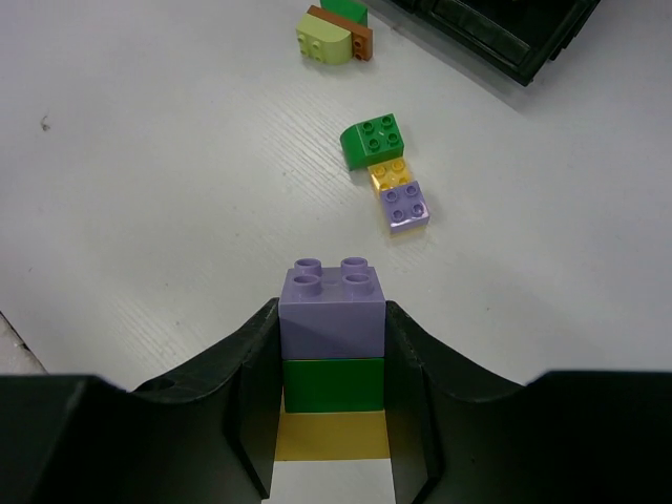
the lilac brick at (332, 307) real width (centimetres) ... 3
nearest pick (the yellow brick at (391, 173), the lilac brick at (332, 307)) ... lilac brick
